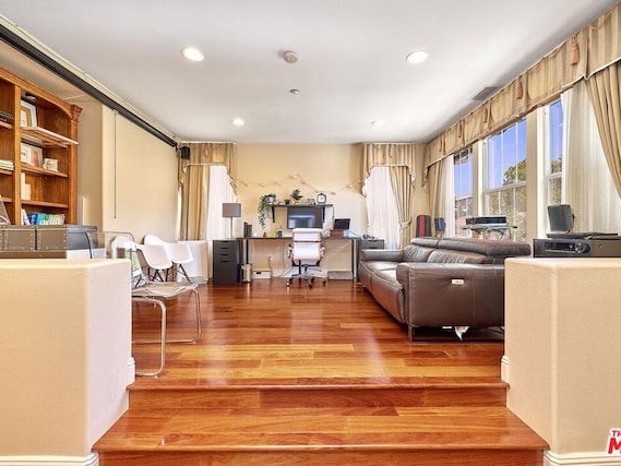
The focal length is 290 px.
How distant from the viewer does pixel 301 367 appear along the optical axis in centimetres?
174

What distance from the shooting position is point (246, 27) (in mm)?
2266

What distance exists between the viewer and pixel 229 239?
5.00 metres

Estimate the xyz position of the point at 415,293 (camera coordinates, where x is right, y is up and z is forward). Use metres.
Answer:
(0.78, -0.45, 2.14)

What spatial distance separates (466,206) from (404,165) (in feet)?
4.35

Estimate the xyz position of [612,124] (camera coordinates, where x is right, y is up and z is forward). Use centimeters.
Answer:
(215, 77, 204)

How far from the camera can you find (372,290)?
3.25m

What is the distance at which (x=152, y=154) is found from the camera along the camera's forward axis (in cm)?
437

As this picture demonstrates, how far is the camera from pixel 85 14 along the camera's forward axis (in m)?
2.12

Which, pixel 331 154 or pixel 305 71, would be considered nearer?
pixel 305 71

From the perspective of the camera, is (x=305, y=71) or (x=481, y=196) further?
(x=481, y=196)

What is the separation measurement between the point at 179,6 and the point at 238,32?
17.5 inches

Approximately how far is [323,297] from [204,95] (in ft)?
9.41

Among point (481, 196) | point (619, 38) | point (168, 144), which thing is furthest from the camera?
point (168, 144)

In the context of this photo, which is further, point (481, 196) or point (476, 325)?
point (481, 196)

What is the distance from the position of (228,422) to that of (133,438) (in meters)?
0.41

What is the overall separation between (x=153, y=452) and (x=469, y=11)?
3278 millimetres

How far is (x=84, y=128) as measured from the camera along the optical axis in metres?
3.31

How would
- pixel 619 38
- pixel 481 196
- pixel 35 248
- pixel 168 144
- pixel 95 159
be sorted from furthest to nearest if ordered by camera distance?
pixel 168 144
pixel 481 196
pixel 95 159
pixel 619 38
pixel 35 248

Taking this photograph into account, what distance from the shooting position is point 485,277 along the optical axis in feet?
6.96

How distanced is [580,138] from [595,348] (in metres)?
1.95

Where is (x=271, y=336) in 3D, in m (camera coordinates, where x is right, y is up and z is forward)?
(-0.31, -0.82, 2.27)

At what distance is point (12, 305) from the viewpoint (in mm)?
1213
